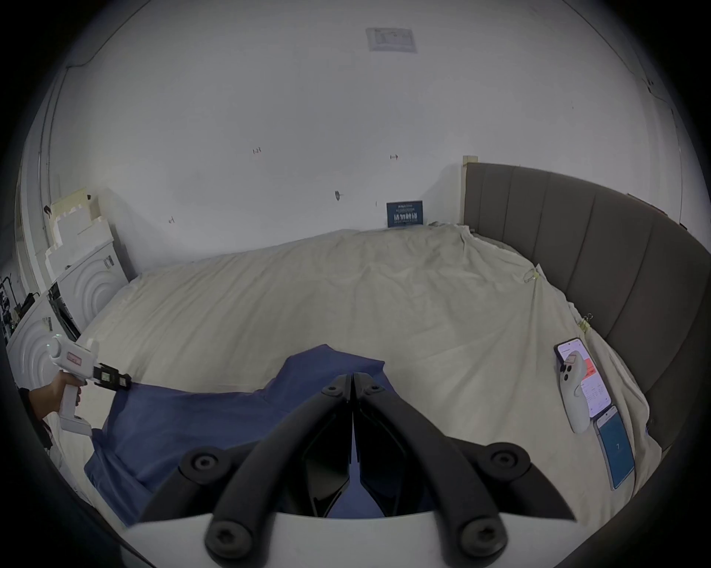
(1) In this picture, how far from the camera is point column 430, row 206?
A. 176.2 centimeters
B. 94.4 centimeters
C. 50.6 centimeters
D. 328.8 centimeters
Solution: B
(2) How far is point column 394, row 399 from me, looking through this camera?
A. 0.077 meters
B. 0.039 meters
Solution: A
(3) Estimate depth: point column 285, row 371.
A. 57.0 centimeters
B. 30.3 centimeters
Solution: B
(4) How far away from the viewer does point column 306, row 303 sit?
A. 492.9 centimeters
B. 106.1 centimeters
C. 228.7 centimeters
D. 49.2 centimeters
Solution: D
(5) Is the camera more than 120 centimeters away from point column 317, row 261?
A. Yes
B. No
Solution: B
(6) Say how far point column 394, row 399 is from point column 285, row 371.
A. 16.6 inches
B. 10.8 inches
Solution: B
